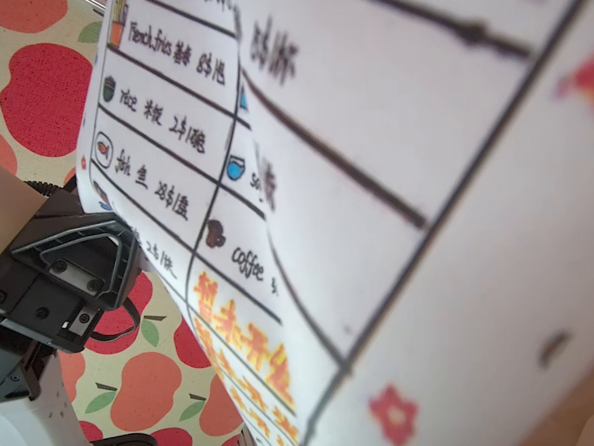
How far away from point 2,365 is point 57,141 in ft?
1.870

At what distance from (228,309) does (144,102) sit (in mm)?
71

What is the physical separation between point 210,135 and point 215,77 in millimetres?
16

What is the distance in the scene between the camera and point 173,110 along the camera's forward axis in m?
0.116

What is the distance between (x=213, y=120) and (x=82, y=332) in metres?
0.167

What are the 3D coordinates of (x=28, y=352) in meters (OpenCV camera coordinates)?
(-0.197, 0.090, 0.264)

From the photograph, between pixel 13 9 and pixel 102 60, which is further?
pixel 13 9

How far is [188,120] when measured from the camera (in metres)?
0.113

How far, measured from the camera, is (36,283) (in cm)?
19.3

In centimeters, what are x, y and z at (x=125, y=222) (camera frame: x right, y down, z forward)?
(-7.6, 0.0, 16.2)

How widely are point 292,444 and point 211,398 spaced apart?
87.8cm

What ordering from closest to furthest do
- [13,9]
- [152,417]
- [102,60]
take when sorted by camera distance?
1. [102,60]
2. [13,9]
3. [152,417]

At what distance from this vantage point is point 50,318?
19.8 centimetres

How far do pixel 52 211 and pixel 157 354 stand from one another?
28.37 inches

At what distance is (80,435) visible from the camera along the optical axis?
36.1cm

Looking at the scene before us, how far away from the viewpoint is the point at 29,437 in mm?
296

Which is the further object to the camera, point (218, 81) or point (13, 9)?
point (13, 9)

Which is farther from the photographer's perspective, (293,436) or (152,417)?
(152,417)

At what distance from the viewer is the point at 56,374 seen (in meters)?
0.317

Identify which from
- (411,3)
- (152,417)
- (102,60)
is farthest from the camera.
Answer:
(152,417)

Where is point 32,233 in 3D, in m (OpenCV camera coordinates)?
(-0.134, 0.006, 0.186)

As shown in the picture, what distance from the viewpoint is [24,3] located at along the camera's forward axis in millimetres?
667

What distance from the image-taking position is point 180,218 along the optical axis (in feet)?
0.369
